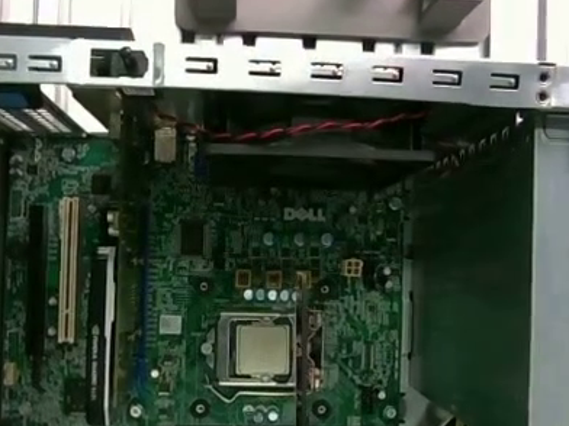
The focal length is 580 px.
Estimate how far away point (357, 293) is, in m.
0.364
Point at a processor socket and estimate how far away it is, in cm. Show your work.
Pixel: (256, 357)
Endpoints: (256, 313), (256, 387)
Size in pixels = 387 - 313 = 74 px
Actual size ~ 4.5 cm
Distance from the camera = focal length * actual size / size in pixels = 580 * 4.5 / 74 = 35.3 cm
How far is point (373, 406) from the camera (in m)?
0.363
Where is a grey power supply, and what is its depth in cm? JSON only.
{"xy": [568, 297], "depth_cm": 22.5}
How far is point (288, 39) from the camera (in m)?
0.375
